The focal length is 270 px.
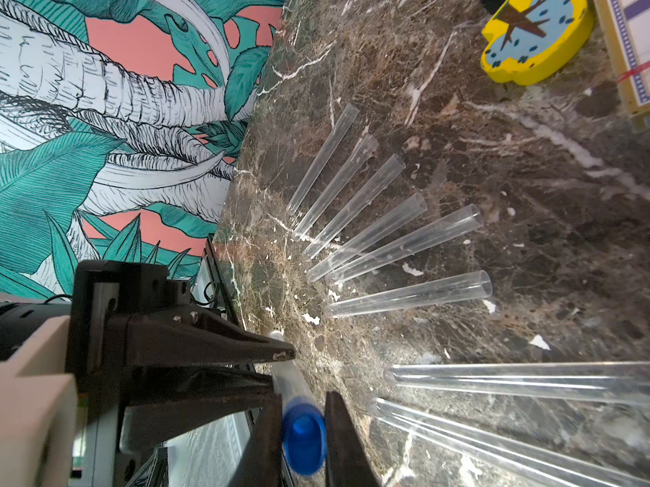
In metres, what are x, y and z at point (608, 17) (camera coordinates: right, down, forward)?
(0.133, -0.100, 0.146)

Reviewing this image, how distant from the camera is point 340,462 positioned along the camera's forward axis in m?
0.064

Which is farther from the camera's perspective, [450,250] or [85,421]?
[450,250]

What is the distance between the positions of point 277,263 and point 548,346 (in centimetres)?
30.6

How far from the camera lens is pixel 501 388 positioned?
16.2 cm

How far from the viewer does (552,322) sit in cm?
15.2

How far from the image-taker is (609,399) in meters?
0.132

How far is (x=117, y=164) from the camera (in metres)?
0.565

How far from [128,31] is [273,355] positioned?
2.161ft

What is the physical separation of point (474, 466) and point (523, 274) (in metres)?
0.108

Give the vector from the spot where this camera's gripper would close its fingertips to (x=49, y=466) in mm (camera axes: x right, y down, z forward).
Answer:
(-59, -2, -35)

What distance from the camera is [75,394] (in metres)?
0.069

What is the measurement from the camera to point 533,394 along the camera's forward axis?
152 mm

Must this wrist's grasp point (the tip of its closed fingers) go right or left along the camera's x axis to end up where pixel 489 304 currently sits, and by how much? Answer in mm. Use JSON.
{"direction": "right", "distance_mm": 107}

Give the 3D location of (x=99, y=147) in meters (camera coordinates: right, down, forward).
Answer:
(-0.479, -0.189, 0.538)

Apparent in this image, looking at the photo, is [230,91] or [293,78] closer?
[293,78]

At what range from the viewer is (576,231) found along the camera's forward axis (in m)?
0.153

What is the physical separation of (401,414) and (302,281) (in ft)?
0.570

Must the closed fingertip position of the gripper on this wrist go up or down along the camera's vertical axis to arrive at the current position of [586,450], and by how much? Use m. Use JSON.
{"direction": "down", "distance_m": 0.035}

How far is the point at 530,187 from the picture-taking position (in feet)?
0.565

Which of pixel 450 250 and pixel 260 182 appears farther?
pixel 260 182

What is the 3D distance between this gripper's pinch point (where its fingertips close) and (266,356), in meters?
0.053

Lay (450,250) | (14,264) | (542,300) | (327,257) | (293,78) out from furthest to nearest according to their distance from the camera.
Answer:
1. (14,264)
2. (293,78)
3. (327,257)
4. (450,250)
5. (542,300)

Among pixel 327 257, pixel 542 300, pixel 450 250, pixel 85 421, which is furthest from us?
pixel 327 257

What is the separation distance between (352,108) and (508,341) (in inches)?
10.09

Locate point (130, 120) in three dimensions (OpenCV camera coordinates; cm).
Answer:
(-41.5, -24.3, 54.8)

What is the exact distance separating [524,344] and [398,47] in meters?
0.264
